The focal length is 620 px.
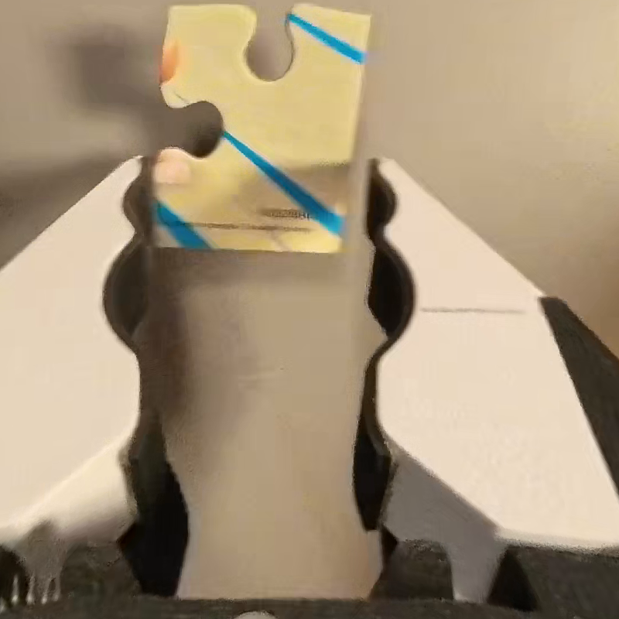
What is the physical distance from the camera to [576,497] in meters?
0.072

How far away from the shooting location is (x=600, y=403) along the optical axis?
81mm

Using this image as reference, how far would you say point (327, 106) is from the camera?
16.0 centimetres

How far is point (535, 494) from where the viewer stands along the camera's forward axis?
0.072 m

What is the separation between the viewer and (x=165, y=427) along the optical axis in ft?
0.596

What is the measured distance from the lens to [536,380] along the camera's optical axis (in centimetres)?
8.4

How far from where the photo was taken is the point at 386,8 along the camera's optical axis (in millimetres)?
154

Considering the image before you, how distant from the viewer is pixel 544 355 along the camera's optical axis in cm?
8.7

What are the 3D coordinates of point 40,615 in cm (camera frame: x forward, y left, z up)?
(5.5, 2.3, -2.5)

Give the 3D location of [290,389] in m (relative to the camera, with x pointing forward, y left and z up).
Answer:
(0.180, 0.006, -0.021)

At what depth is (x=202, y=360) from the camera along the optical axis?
6.96 inches

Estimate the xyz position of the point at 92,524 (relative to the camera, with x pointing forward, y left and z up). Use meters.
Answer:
(0.071, 0.024, -0.023)
